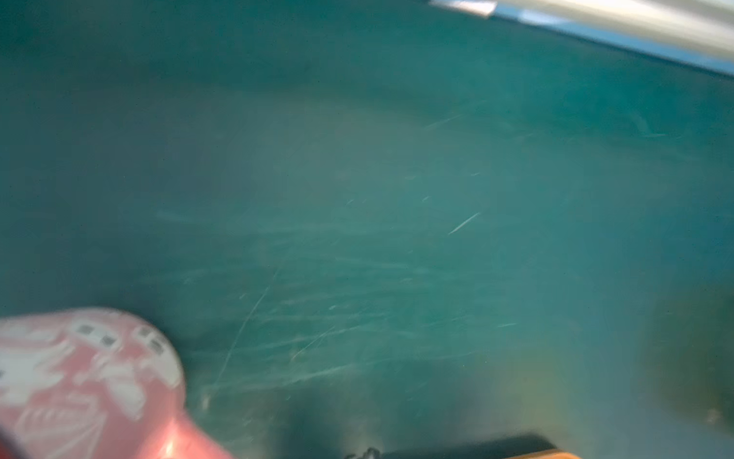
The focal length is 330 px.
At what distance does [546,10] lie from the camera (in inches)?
8.08

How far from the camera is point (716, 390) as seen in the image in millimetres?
292

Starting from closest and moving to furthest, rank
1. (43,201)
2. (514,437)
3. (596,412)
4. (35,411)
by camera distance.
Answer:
(35,411)
(43,201)
(514,437)
(596,412)

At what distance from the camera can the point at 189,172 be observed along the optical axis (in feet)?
0.612

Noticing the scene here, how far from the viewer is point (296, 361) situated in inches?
7.44

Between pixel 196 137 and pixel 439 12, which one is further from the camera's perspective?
pixel 439 12

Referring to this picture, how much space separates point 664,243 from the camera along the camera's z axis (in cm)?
29.0

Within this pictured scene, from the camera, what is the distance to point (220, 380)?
17.6 cm

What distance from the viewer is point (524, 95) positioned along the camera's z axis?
0.860 feet

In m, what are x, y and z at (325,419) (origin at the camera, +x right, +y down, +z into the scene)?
(-0.026, 0.111, 0.189)

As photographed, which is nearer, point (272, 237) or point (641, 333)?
point (272, 237)

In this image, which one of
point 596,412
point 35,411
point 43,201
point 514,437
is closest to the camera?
point 35,411

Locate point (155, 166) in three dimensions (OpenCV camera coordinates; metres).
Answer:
(-0.117, -0.032, 0.182)

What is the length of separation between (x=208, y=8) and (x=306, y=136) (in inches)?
3.33

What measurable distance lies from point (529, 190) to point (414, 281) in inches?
4.50

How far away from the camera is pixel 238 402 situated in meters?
0.177

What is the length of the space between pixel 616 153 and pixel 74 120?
37.4 centimetres

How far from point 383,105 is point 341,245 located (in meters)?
0.092

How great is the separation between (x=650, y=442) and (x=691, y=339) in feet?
0.312

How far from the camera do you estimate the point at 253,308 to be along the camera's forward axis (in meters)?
0.186

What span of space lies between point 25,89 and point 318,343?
0.640ft

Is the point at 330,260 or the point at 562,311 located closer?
the point at 330,260

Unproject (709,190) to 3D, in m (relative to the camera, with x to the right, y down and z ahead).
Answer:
(0.314, -0.032, 0.313)
